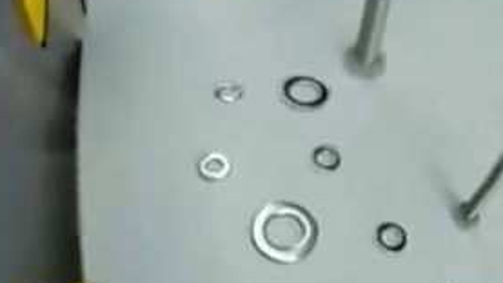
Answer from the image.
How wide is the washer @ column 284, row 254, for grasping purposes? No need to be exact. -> Somewhere near 4 cm.
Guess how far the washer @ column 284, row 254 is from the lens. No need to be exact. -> Depth: 20 cm.
